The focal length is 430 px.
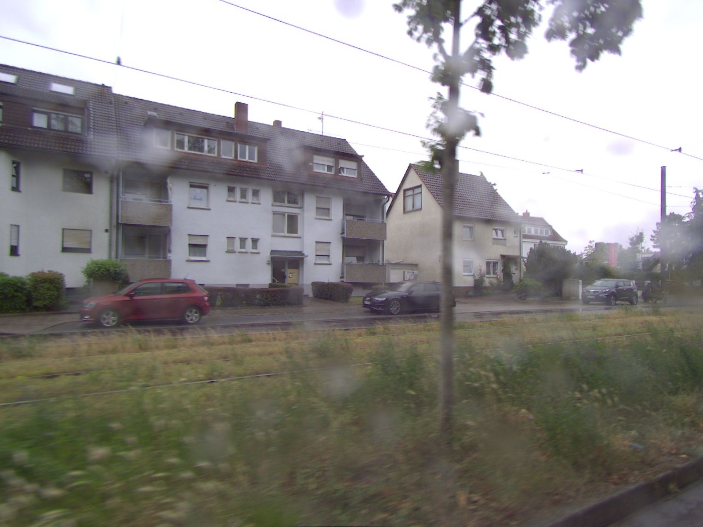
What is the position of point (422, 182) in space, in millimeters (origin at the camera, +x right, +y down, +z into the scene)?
(5874, -6361, 35732)

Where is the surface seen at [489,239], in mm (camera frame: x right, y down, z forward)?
(11304, -1905, 35675)

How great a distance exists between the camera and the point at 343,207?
2993 cm

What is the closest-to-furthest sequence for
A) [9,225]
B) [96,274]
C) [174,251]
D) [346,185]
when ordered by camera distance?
[96,274]
[9,225]
[174,251]
[346,185]

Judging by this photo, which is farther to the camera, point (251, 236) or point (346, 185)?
point (346, 185)

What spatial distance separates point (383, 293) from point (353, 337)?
901 cm

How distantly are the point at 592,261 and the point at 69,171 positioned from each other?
122 feet

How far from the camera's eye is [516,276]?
37.2m

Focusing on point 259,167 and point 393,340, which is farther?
point 259,167

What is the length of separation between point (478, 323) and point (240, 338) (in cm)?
740

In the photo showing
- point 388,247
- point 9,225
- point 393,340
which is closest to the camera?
point 393,340

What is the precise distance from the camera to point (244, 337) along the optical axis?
9.97m

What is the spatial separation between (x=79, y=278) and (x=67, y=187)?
13.6 feet

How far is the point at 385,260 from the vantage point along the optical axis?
1374 inches

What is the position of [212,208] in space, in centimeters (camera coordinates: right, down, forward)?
(-768, -292, 2381)

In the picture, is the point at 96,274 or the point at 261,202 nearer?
the point at 96,274

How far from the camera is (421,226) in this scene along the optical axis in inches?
1408

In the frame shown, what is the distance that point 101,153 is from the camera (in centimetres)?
2007

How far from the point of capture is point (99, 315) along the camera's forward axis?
1326 cm

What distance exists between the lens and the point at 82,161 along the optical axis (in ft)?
67.5

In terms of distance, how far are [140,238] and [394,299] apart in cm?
1425

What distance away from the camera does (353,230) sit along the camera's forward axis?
91.8ft

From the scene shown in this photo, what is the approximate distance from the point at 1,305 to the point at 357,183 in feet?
64.9
